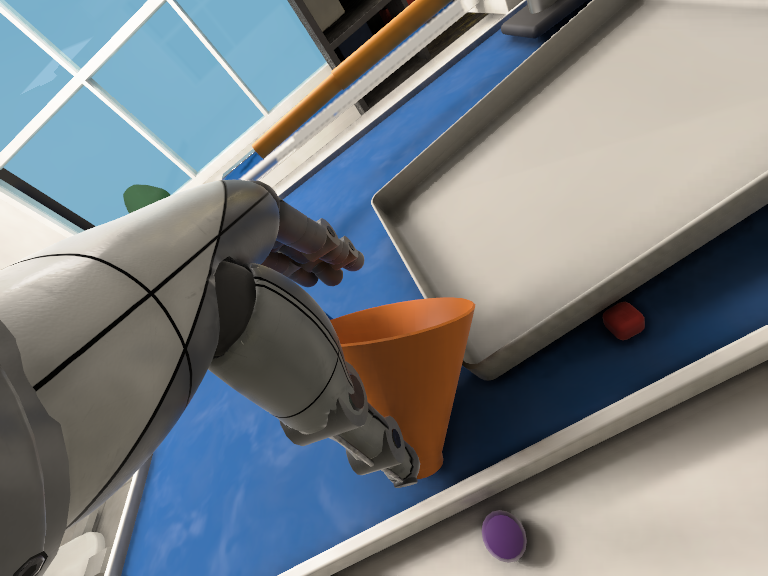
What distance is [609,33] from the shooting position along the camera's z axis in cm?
29.9

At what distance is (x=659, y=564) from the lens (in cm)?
14.8

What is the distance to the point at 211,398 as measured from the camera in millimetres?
382

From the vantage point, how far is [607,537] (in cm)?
16.2

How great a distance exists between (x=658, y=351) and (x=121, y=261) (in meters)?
0.232

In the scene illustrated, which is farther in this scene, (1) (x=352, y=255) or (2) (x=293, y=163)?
(2) (x=293, y=163)

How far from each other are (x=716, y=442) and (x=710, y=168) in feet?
0.502

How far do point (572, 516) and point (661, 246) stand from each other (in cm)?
14.4

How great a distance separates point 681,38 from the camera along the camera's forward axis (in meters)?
0.254

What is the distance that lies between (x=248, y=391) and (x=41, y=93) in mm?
3859

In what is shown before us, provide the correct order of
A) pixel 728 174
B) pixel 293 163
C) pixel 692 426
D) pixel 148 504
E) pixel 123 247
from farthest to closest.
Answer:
pixel 293 163
pixel 148 504
pixel 728 174
pixel 692 426
pixel 123 247

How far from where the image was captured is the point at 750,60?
216 mm

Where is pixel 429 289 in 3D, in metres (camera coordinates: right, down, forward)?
(0.037, 0.001, 0.276)

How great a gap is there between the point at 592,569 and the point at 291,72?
3.455 metres

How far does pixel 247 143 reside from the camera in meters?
2.812

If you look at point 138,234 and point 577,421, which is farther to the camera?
point 577,421

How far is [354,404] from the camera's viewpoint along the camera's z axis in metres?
0.109

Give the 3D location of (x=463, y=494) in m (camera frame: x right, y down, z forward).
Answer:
(0.043, 0.112, 0.185)

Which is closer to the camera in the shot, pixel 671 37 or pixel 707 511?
pixel 707 511

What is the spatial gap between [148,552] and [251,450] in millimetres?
125

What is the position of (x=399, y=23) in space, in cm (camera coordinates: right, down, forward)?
(1.9, -32.4, 41.8)

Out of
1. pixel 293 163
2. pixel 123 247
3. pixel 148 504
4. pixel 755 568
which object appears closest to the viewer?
pixel 123 247

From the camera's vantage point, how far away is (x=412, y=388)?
0.163 metres
